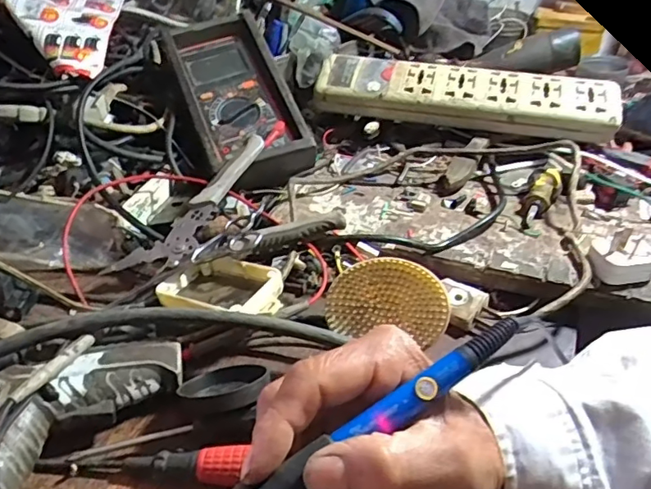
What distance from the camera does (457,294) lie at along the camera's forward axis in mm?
462

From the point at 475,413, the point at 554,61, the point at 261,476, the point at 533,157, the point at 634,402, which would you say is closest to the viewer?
the point at 261,476

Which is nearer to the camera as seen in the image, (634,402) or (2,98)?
(634,402)

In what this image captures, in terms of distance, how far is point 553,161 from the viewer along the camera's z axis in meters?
0.621

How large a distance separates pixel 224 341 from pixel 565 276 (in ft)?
0.941

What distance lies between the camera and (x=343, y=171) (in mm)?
621

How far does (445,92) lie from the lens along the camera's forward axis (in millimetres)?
636

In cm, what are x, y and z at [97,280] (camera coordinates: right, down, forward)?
(-19.9, 3.1, 48.5)

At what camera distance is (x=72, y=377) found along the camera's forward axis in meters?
0.350

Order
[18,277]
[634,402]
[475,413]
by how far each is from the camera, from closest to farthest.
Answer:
[475,413] → [634,402] → [18,277]

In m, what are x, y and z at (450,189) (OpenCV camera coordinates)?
(0.130, -0.058, 0.577)

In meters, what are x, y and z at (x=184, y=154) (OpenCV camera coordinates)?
(-0.148, -0.094, 0.581)

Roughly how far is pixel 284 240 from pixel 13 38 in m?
0.380

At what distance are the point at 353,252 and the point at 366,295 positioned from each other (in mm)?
67

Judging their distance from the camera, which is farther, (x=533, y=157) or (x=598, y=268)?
(x=533, y=157)

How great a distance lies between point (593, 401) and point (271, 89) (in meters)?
0.459

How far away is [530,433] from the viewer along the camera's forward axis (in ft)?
0.874

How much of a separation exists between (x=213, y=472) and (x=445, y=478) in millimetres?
161

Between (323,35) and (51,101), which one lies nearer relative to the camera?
(51,101)

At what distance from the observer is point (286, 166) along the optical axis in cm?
58.1

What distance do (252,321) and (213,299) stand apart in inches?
2.43

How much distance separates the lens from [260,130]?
0.577 m

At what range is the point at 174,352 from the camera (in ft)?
1.230
